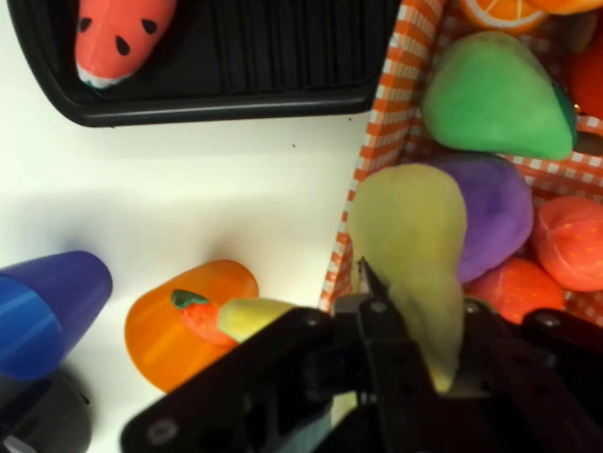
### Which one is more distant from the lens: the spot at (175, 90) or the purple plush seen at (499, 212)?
I'd go with the spot at (175, 90).

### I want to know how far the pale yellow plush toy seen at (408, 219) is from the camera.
Somewhere near 14.6 centimetres.

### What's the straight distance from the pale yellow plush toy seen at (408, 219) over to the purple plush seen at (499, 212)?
It's about 11.4 centimetres.

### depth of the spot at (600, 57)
The spot at (600, 57) sits about 21.0 centimetres away.

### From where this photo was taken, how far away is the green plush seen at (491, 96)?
Roughly 22.2 centimetres.

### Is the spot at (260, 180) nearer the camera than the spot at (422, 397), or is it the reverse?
Pretty sure it's the spot at (422, 397).

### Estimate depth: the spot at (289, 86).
30.7 centimetres.

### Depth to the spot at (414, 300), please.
Roughly 12.9 centimetres from the viewpoint.

